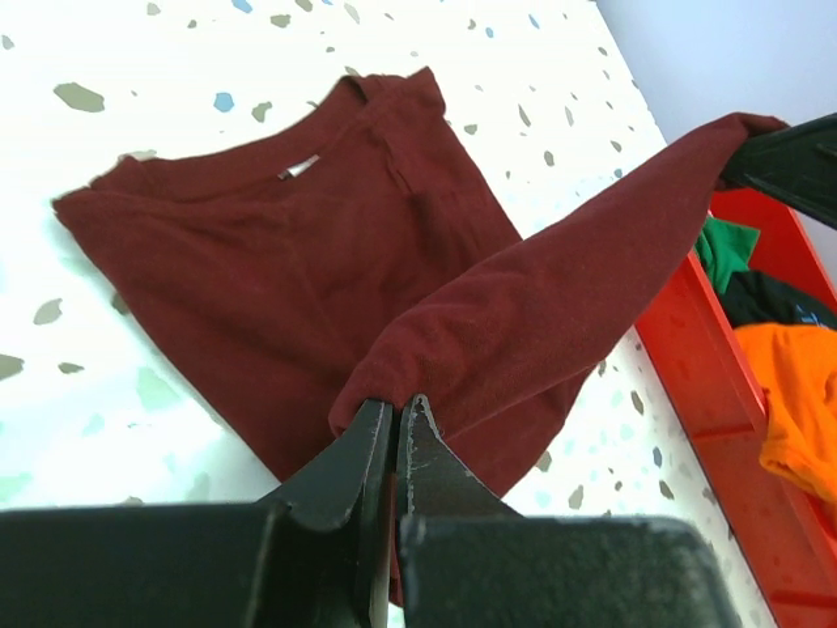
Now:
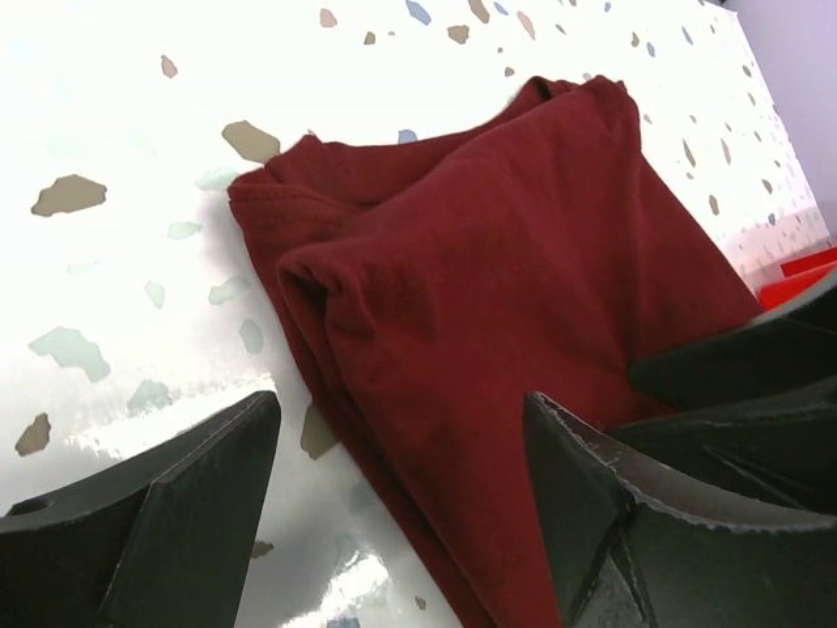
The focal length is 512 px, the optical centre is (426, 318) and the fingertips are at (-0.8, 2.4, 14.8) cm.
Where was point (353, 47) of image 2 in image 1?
[175, 31]
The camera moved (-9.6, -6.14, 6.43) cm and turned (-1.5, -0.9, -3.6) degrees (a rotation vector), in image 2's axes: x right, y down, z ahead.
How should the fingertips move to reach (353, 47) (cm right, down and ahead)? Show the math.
Match in image 1: (175, 31)
Lens distortion: small
Corrected for the turn = (175, 31) rotated by (1.5, 0.9, 3.6) degrees = (200, 0)
Shift in x = 200 - 353 = -153 px
Pixels from centre = 200 - 426 = -226 px
Depth = (focal length * move right - pixels from centre * move ahead) / shift = (512 * (-9.6) - (-226) * 6.43) / (-153) = (-4915.2 - (-1453.18)) / (-153) = -3462.02 / (-153) = 22.6 cm
Right of the camera = (x - centre x) * depth / focal length = (353 - 426) * 22.6 / 512 = -3.2 cm
Down from the camera = (y - centre y) * depth / focal length = (47 - 318) * 22.6 / 512 = -12.0 cm
From the fingertips = (right, down, depth) - fingertips = (-3.2, -12.0, 22.6) - (-0.8, 2.4, 14.8) = (-2.4, -14.4, 7.8) cm
Between the fingers? no
